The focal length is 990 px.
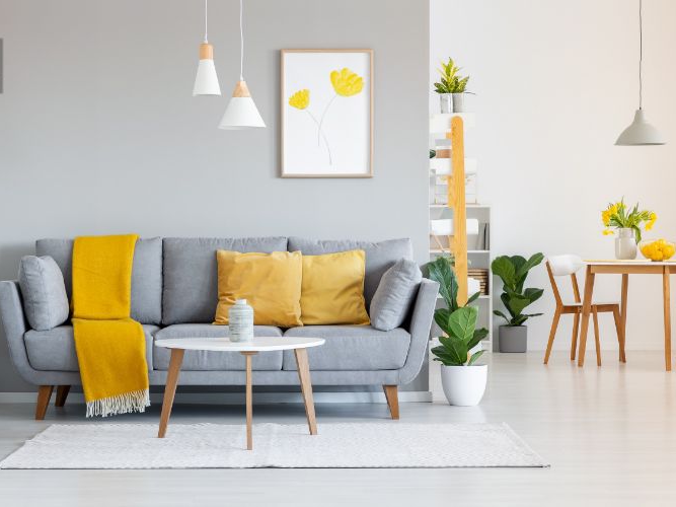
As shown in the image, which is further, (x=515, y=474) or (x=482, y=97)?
(x=482, y=97)

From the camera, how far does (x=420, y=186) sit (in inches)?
223

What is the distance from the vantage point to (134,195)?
5.61 m

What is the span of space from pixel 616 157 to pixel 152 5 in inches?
183

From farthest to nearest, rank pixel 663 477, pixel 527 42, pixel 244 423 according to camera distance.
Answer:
pixel 527 42
pixel 244 423
pixel 663 477

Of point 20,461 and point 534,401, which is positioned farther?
point 534,401

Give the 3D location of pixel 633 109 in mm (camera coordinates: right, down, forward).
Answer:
(2585, -1261, 8630)

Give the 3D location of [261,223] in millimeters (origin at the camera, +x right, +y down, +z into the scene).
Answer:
(-436, -172, 5653)

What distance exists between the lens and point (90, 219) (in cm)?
559

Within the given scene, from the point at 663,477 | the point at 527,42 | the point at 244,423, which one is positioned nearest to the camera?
the point at 663,477

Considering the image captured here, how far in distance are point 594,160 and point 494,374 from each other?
8.89ft

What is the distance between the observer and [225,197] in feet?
18.5

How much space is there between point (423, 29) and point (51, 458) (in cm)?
315

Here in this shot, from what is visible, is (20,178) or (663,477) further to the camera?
(20,178)

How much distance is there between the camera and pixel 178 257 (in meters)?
5.41

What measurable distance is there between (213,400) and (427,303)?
4.57 feet

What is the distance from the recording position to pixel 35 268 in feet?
16.2

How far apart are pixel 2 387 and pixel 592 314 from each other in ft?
16.3

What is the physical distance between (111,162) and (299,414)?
5.88ft

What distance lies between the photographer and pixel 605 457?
13.2 feet

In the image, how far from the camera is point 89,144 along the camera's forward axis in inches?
220

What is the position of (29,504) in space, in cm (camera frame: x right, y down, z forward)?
(-102, 83, 326)

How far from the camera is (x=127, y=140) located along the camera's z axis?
5.60 metres
